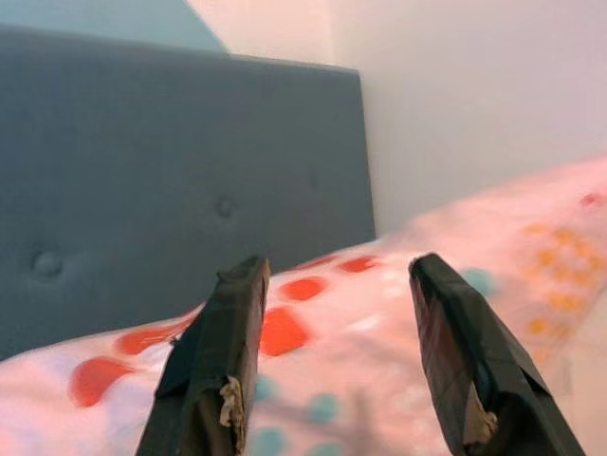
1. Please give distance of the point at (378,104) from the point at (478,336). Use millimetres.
I'd say 897 millimeters.
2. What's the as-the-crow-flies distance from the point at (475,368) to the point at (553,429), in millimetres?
Best guess: 13 millimeters.
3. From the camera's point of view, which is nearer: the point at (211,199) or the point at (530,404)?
The point at (530,404).
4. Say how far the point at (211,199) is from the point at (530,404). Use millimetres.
636 millimeters
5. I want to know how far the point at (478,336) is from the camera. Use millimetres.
72 millimeters, roughly.
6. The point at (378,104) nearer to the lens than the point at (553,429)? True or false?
False.
